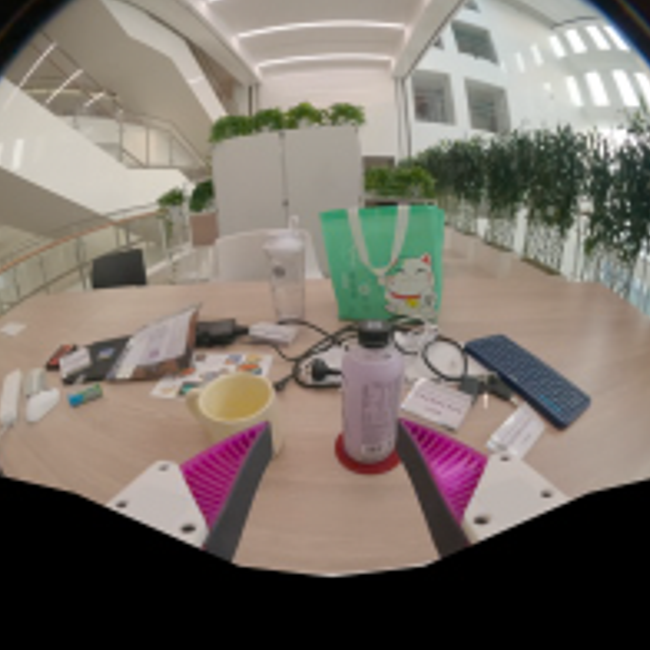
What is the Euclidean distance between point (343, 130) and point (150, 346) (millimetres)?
Approximately 2767 mm.
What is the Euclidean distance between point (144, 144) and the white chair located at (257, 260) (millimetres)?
Approximately 5101 mm.
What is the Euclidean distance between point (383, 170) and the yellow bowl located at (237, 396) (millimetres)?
Approximately 2843 mm.
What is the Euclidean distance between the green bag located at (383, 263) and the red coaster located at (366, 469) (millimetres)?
Approximately 414 mm.
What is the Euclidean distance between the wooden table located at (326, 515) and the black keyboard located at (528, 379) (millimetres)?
Approximately 386 mm.
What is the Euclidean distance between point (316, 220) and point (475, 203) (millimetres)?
Approximately 2419 mm.
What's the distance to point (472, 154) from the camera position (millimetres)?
Approximately 3092 mm.
